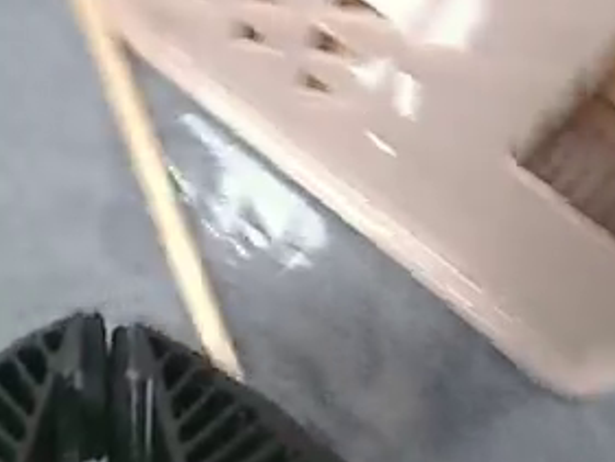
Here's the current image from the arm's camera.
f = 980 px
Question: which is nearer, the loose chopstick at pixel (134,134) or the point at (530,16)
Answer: point at (530,16)

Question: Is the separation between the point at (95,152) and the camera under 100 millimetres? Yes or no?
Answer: no

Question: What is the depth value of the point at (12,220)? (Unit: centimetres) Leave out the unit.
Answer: 21.0

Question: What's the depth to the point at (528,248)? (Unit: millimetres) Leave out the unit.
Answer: 195

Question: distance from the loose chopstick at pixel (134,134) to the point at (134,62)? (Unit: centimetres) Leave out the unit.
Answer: 2.0

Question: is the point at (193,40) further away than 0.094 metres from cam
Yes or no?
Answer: yes

